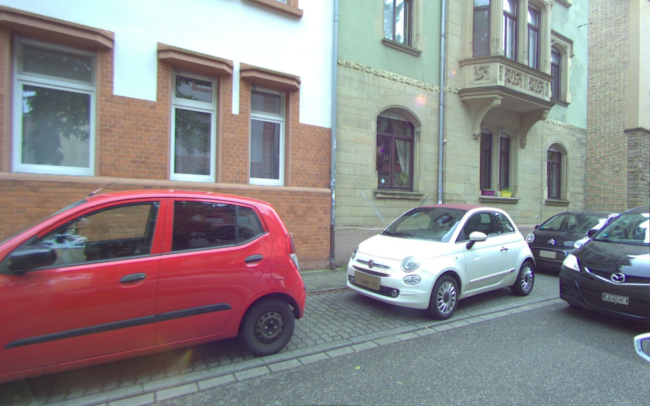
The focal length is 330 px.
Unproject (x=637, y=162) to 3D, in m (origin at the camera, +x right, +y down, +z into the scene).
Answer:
(15.49, -2.05, 16.67)

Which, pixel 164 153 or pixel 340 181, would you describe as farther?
pixel 340 181

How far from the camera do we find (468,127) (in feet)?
31.8

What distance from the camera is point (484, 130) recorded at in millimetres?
10588

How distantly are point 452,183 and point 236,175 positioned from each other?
237 inches

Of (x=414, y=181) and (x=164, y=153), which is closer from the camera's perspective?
(x=164, y=153)

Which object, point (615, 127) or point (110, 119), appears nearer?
point (110, 119)

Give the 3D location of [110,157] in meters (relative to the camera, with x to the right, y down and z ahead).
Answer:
(-3.49, -0.74, 5.36)

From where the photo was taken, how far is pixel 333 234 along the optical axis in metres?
7.45

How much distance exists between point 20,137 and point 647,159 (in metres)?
24.9

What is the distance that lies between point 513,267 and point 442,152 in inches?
171

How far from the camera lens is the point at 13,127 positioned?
496cm

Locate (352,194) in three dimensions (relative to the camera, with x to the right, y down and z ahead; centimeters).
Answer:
(59, -24, 777)

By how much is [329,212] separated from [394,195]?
206cm

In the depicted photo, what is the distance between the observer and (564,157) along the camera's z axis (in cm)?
1300

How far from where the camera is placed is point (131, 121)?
5.49 metres

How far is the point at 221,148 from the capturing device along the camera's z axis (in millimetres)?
6237

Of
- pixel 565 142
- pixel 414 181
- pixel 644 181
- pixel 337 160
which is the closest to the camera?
pixel 337 160

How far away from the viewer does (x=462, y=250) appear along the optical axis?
4.70 meters

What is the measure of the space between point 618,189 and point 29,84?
2289cm

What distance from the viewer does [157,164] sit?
18.8ft

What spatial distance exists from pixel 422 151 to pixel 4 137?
27.3ft

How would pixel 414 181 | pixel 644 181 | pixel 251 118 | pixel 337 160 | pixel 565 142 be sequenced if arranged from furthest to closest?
1. pixel 644 181
2. pixel 565 142
3. pixel 414 181
4. pixel 337 160
5. pixel 251 118
